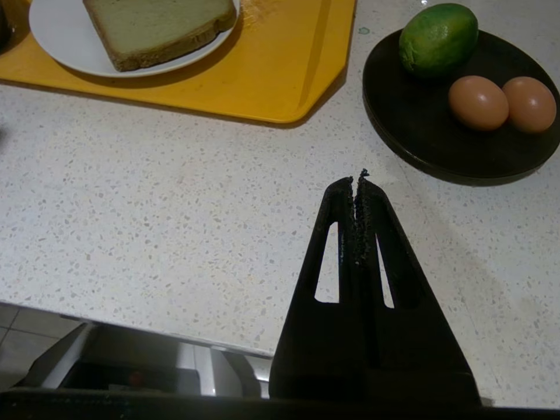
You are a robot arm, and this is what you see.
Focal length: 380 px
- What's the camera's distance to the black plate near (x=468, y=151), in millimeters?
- 330 mm.
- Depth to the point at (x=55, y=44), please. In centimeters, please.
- 37.8 cm.
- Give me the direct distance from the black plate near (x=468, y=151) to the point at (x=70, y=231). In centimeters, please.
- 34.4 cm.
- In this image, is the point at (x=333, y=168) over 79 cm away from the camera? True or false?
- False.
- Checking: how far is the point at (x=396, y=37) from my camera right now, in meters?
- 0.388 m.
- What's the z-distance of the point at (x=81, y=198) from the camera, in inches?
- 12.8 in.
